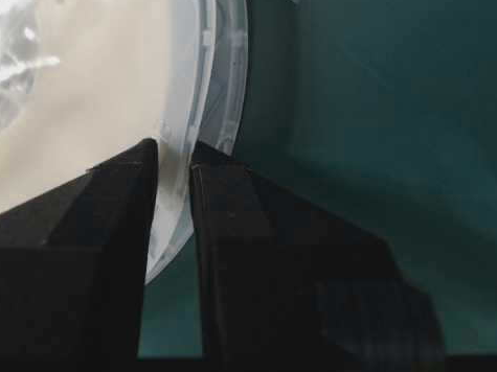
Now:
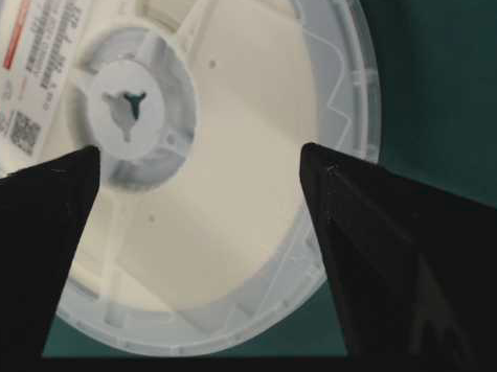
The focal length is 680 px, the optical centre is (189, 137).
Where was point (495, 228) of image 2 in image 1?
on the gripper
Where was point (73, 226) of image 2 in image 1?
on the gripper
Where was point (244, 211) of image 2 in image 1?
out of view
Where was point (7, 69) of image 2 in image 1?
out of view
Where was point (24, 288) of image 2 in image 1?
on the gripper
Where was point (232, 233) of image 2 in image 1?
out of view
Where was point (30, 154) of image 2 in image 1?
out of view
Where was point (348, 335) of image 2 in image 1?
on the gripper
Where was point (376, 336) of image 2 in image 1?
on the gripper
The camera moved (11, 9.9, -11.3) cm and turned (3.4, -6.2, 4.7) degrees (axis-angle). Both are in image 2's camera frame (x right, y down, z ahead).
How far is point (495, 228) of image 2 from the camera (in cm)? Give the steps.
Same point in image 1: it moves with the camera, so can't triangulate
Depth ≈ 8.7 cm
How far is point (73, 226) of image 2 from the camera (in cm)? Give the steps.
Same point in image 1: it moves with the camera, so can't triangulate
Depth ≈ 14.2 cm
